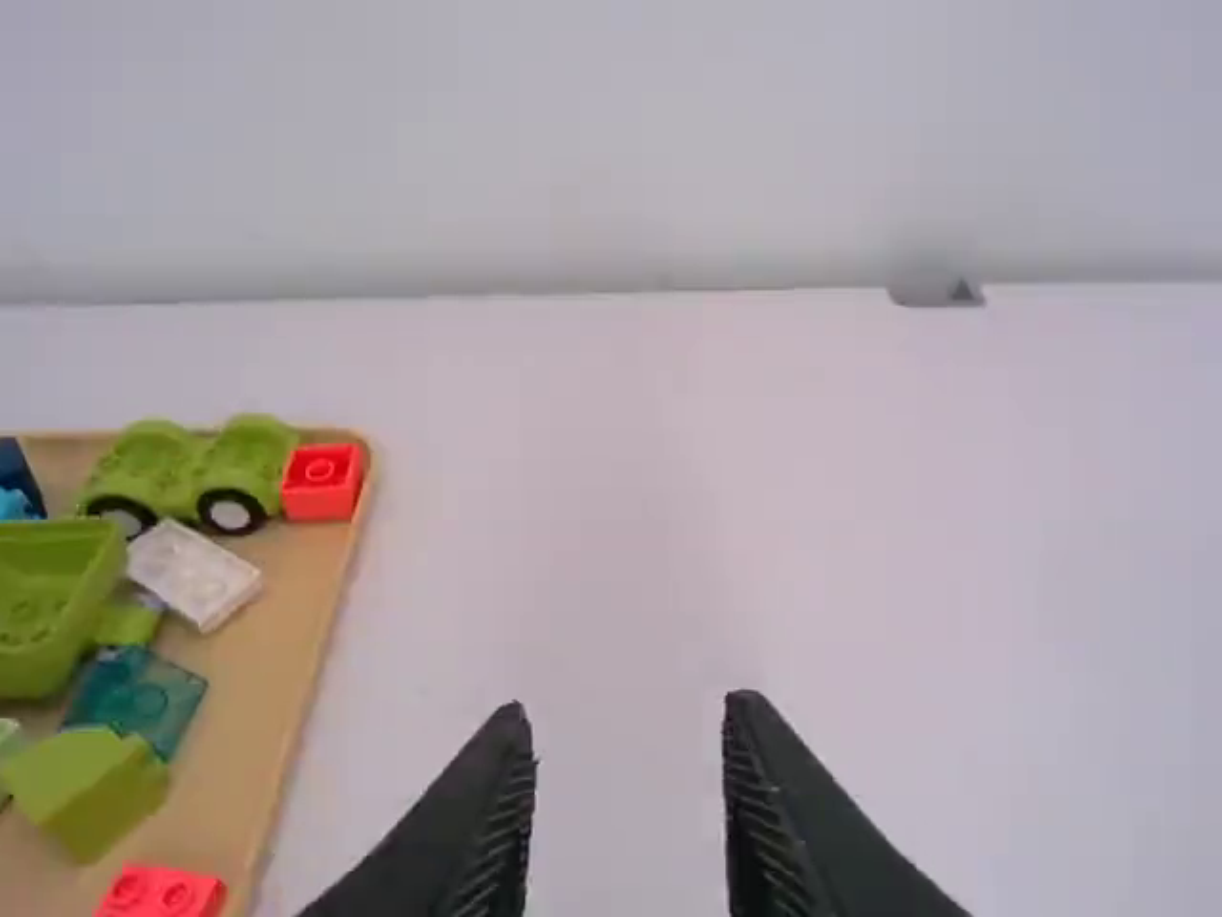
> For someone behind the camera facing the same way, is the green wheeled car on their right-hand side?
no
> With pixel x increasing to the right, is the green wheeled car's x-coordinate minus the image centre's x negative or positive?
negative
